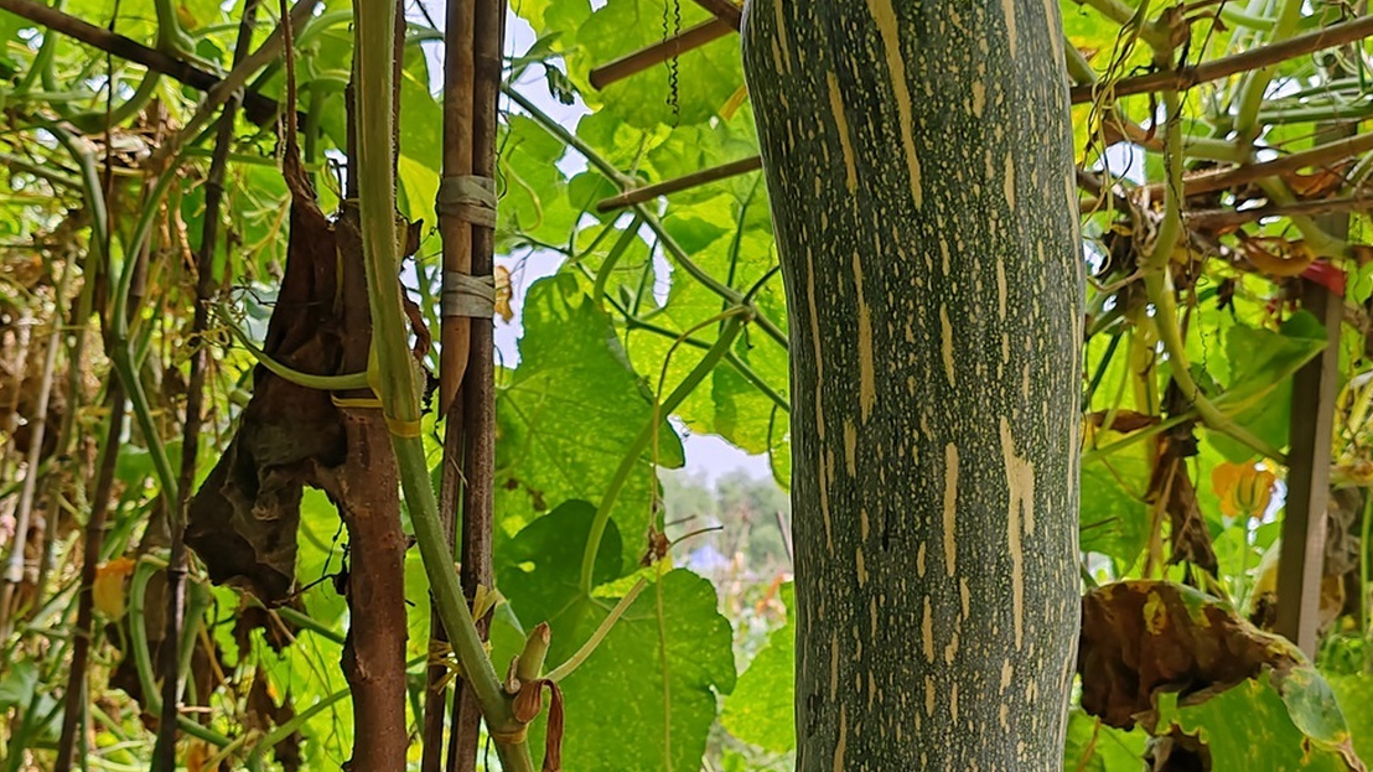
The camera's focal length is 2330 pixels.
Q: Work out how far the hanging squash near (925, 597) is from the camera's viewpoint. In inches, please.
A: 31.3 in.
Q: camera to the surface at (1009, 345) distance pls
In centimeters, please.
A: 79.7 cm.
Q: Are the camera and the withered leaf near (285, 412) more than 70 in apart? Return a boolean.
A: False
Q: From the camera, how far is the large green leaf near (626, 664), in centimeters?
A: 115.9 cm.
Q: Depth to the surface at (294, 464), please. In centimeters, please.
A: 76.5 cm.
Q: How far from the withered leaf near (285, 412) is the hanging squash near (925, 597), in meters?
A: 0.224 m.
